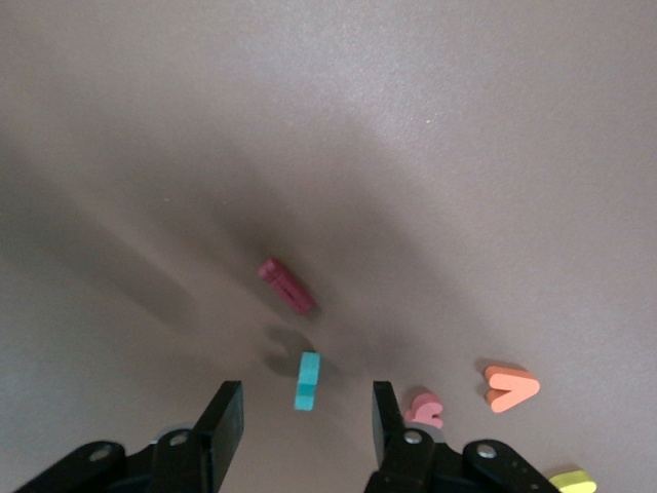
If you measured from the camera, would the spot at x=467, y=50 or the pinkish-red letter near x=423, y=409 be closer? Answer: spot at x=467, y=50
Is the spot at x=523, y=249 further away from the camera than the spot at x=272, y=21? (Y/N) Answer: Y
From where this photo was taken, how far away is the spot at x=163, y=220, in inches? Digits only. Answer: 6.6
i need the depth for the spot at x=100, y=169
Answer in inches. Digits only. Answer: 6.4
